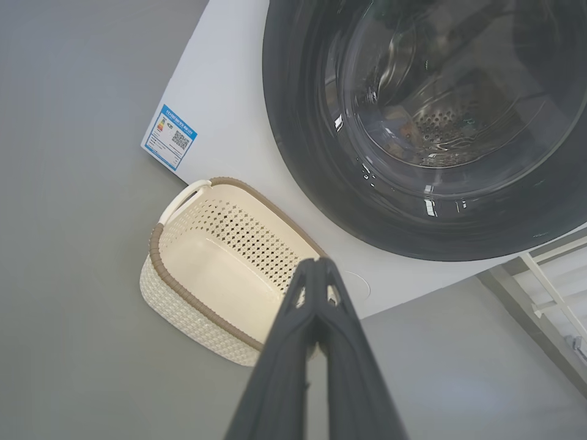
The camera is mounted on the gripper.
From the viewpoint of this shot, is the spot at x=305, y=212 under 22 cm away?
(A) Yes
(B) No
(B) No
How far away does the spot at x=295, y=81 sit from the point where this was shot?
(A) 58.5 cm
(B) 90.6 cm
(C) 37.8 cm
(C) 37.8 cm
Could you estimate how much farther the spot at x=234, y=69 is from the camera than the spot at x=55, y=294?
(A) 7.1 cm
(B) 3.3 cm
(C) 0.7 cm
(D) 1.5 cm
(A) 7.1 cm
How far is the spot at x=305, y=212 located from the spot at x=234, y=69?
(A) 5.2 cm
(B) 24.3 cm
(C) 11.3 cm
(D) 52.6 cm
(B) 24.3 cm
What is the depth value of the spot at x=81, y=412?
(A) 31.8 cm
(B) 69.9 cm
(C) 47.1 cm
(A) 31.8 cm
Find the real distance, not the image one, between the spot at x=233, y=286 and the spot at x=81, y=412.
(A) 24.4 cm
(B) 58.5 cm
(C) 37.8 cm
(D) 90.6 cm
(A) 24.4 cm
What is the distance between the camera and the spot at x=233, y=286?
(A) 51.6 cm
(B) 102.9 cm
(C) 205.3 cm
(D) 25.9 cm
(A) 51.6 cm
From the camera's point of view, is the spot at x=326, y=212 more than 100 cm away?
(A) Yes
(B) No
(B) No
